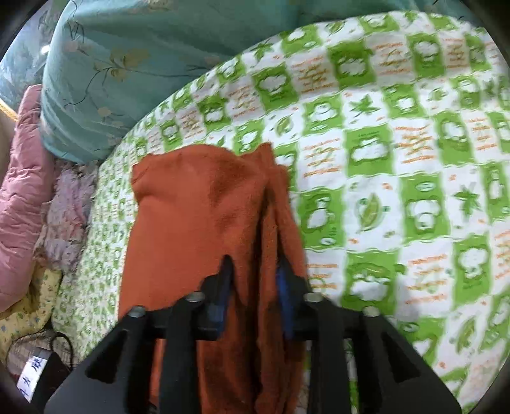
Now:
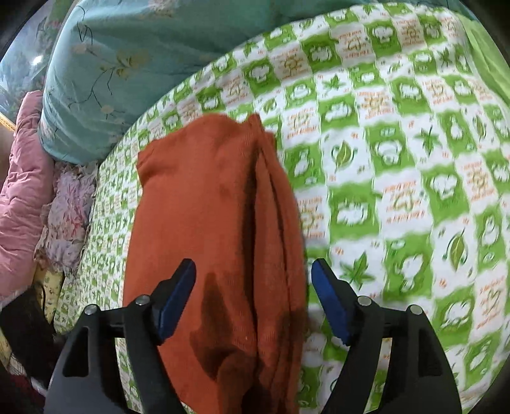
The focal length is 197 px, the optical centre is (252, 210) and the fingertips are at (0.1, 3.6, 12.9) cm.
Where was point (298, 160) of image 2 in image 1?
[315, 209]
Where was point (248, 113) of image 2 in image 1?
[257, 133]
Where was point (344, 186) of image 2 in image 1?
[366, 253]
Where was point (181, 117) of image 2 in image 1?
[181, 128]
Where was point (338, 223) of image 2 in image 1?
[352, 295]
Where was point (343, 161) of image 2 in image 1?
[369, 220]
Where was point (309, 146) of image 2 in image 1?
[330, 192]
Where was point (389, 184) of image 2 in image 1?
[417, 258]
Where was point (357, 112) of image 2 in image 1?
[393, 154]
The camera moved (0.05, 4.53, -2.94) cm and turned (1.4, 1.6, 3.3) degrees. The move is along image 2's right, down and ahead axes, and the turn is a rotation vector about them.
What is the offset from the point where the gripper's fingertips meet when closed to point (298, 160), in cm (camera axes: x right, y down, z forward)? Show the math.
In image 1: (315, 209)
Lens distortion: small
Corrected for the turn = (315, 209) rotated by (-1.4, -1.6, -3.3) degrees = (309, 210)
Disparity in y = 210 - 160 = 50 px
Pixels from centre = 210 - 210 = 0 px
Depth = (focal length * move down - pixels from centre * move ahead) / disparity = (197 * 4.53 - 0 * (-2.94)) / 50 = (892.41 - 0) / 50 = 892.41 / 50 = 17.8 cm
Right of the camera: about 4.3 cm
Down from the camera: about -4.7 cm
Offset = (right, down, depth) - fingertips = (4.3, -4.7, 17.8) - (0.1, 3.6, 12.9) = (4.2, -8.3, 4.9) cm
Would the fingertips close on that exact spot? no
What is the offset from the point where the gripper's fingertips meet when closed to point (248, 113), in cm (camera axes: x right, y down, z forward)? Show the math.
In image 1: (257, 133)
Lens distortion: too large to triangulate
Depth by eye: about 22.3 cm
Right of the camera: about -0.6 cm
Down from the camera: about -12.0 cm
Offset = (right, down, depth) - fingertips = (-0.6, -12.0, 22.3) - (0.1, 3.6, 12.9) = (-0.7, -15.6, 9.4) cm
Would the fingertips close on that exact spot? no
